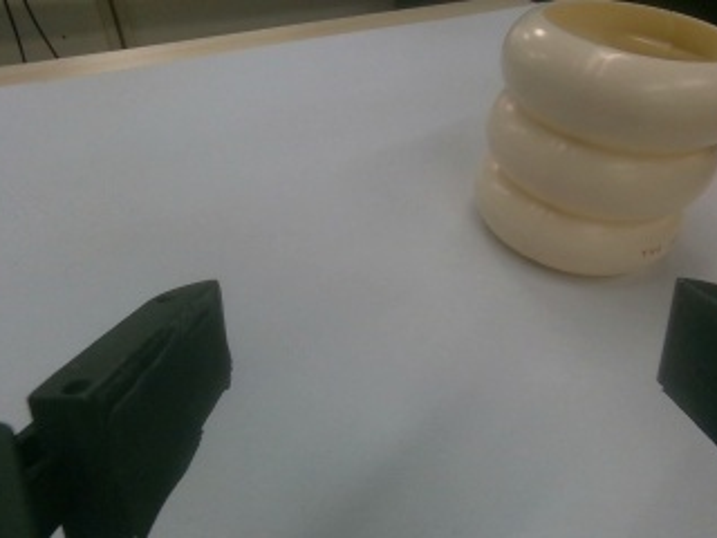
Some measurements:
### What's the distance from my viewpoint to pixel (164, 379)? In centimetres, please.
~7.2 centimetres

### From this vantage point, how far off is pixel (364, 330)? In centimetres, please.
~19.9 centimetres

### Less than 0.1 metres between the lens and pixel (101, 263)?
No

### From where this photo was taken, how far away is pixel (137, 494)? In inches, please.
~2.6 inches

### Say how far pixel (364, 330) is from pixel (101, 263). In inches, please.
~4.8 inches

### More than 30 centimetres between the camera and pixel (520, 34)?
No

